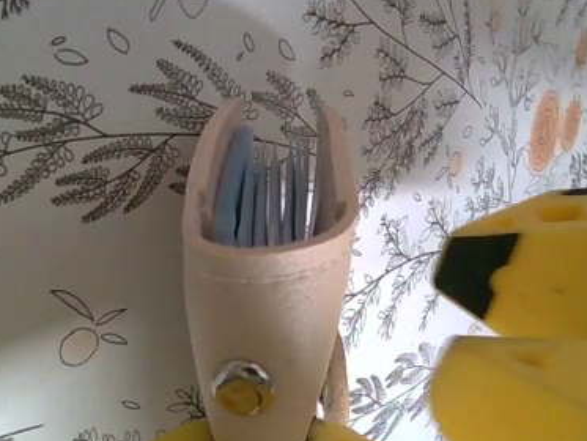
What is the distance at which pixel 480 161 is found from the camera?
9.88 inches

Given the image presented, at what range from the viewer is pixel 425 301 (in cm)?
23.6

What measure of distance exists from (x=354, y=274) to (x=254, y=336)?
0.426 ft

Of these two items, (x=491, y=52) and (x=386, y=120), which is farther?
(x=491, y=52)

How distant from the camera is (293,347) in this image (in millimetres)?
66

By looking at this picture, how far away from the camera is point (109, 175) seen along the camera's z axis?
0.373ft

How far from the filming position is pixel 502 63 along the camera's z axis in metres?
0.248

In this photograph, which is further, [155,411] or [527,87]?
[527,87]

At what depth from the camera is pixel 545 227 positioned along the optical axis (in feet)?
0.462

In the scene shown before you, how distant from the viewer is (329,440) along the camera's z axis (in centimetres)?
8.3

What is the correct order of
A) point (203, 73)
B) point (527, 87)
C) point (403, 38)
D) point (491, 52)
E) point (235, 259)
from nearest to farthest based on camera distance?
1. point (235, 259)
2. point (203, 73)
3. point (403, 38)
4. point (491, 52)
5. point (527, 87)

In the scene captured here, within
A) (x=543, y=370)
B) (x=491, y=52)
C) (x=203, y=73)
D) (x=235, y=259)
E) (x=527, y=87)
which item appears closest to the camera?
(x=235, y=259)

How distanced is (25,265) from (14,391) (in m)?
0.024

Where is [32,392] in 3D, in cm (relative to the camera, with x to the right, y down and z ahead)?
(-4.8, 3.2, 10.9)

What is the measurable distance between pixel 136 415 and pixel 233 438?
0.234ft

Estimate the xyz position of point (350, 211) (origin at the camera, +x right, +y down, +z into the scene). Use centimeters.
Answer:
(0.7, -0.1, 7.5)

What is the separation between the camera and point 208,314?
64 mm

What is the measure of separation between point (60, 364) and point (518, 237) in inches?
3.98

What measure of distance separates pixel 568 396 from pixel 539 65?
0.734ft

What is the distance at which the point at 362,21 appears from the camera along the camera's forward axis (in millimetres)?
168

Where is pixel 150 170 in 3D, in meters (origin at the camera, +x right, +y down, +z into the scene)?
(-0.029, -0.010, 0.121)

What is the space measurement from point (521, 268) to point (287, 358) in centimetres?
9.4

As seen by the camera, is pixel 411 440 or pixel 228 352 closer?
pixel 228 352
